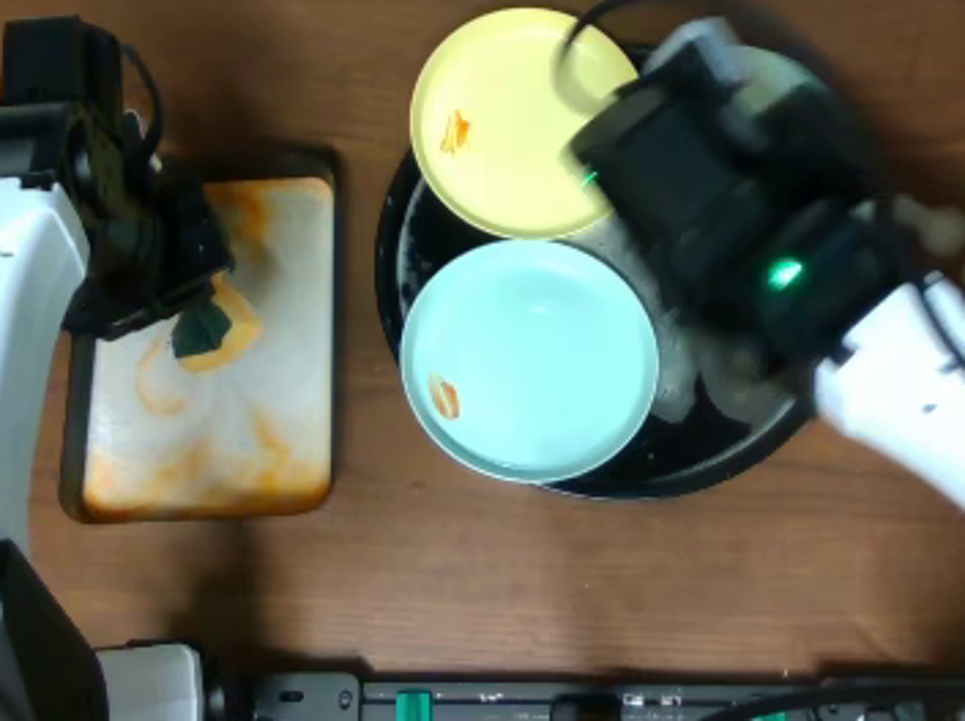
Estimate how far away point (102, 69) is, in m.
0.664
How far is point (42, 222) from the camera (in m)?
0.531
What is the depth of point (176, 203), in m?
0.738
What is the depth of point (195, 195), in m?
0.738
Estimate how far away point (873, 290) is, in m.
0.509
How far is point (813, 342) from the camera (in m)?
0.502
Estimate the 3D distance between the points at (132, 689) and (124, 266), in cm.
21.8
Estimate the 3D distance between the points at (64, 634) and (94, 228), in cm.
20.1
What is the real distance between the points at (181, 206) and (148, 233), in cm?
5.1
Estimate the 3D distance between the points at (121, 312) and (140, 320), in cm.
2.1
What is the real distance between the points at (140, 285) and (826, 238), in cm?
38.9
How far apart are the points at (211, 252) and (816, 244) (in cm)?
36.2
